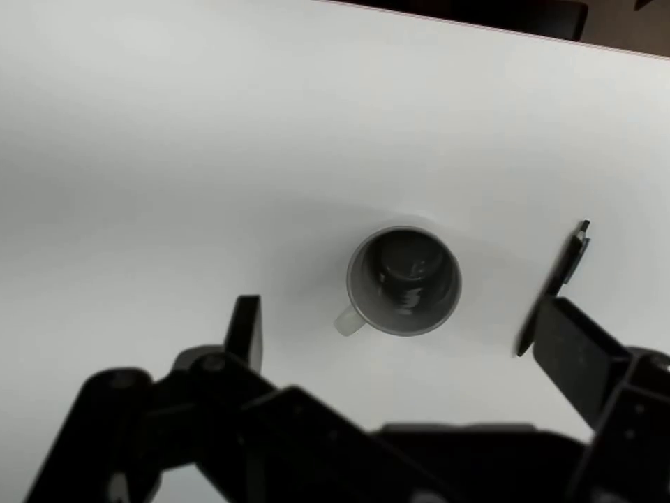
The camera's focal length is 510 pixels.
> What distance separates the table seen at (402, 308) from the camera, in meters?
approximately 0.456 meters
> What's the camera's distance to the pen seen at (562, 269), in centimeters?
approximately 48.0 centimeters
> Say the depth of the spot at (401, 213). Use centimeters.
approximately 50.1 centimeters
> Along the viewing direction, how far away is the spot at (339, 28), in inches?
approximately 18.8 inches
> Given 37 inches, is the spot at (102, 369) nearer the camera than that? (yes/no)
yes
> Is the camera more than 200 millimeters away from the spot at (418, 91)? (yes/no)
yes
